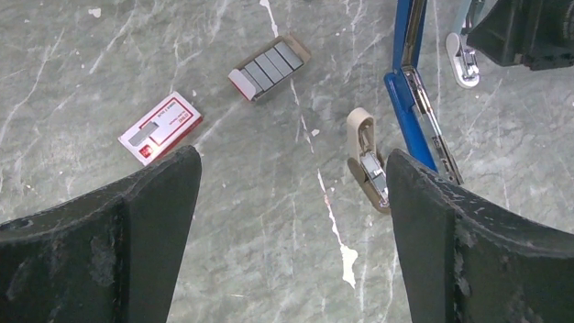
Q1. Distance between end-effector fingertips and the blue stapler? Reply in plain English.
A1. My estimate: 29 centimetres.

